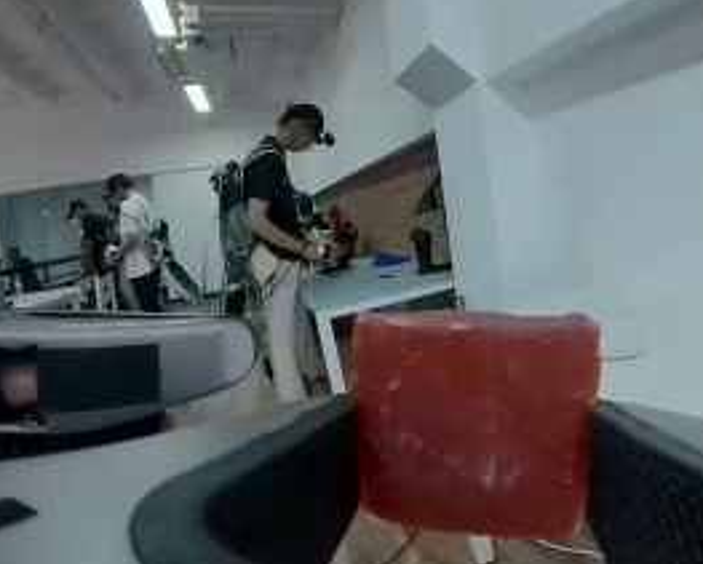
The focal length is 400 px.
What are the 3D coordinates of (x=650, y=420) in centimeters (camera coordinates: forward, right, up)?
(7.9, 6.8, -3.7)

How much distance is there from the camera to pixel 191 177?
19.050ft

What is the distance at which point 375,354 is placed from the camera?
0.362 feet

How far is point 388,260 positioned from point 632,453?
2.298 metres

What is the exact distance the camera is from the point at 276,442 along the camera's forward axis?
9.5cm

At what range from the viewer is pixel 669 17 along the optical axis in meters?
0.621

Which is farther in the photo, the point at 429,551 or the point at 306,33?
the point at 306,33

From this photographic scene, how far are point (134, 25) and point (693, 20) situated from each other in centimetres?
490.1

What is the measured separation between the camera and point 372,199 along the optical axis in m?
3.478

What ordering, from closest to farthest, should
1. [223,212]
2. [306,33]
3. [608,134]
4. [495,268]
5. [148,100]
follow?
[608,134], [495,268], [223,212], [306,33], [148,100]

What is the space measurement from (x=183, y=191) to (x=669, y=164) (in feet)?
19.948

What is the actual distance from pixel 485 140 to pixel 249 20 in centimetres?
287.0

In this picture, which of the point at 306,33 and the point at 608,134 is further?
the point at 306,33

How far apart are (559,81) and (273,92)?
197.38 inches

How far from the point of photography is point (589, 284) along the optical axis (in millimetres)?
1110

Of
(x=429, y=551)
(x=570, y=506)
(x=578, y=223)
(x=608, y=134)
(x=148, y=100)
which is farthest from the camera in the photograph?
(x=148, y=100)

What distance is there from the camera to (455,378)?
102 mm

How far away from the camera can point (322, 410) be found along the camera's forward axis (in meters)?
0.113

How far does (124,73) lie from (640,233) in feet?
20.209

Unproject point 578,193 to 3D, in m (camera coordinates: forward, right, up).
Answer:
(1.105, 0.703, 0.264)

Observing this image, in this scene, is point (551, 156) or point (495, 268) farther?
point (495, 268)

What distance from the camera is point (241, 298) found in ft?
6.972

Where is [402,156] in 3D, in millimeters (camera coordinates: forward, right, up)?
(2556, 308, 814)
